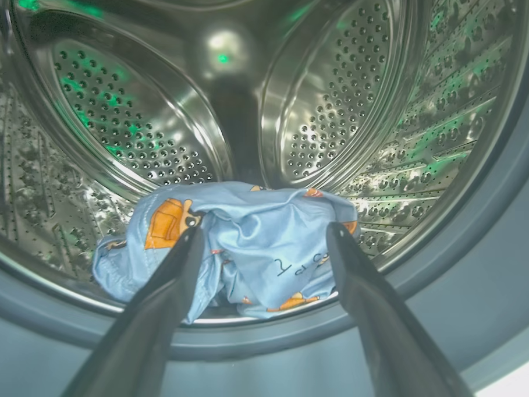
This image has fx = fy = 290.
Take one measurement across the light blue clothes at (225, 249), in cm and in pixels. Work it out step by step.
True size ≈ 8.3 cm
Opposite edges: (221, 182), (229, 302)
Apparent size = √((229 − 221)² + (302 − 182)²) = 120 px
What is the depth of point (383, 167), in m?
0.405
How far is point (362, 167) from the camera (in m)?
0.445
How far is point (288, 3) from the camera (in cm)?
34.3
